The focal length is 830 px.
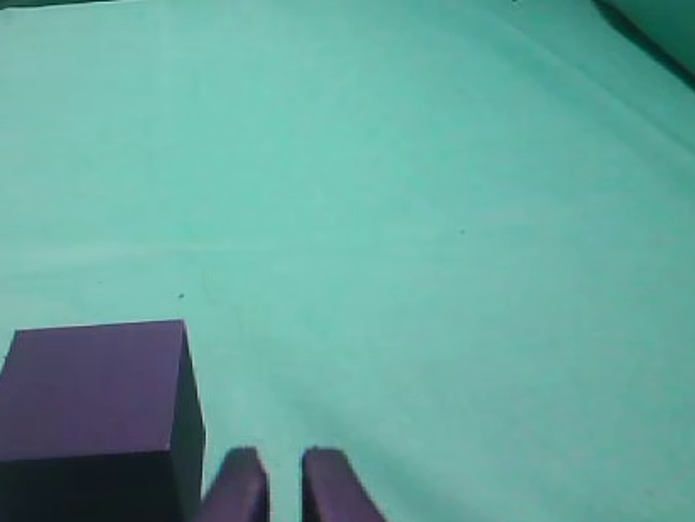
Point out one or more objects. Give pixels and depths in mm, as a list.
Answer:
- cube block [91,436]: 227 mm

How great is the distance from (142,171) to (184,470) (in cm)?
23.8

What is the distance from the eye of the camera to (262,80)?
0.532m

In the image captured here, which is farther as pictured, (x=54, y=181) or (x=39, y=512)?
(x=54, y=181)

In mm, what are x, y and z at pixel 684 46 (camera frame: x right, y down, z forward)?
(195, -125, 504)

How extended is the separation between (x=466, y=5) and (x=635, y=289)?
32.8 cm

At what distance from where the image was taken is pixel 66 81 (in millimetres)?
539

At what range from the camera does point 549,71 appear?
52.6 centimetres

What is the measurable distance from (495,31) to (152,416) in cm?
42.8

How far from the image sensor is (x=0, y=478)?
0.224 meters

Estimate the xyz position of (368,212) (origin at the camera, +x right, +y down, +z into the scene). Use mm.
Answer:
(10, -24, 411)

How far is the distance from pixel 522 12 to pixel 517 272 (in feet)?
0.981

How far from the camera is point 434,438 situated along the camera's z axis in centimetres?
29.6

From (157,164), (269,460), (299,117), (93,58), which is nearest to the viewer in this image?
(269,460)

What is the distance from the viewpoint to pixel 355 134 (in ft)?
1.549

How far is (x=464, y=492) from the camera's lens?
278 mm

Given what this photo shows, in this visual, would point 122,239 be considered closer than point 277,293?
No

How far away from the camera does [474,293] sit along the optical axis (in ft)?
1.180
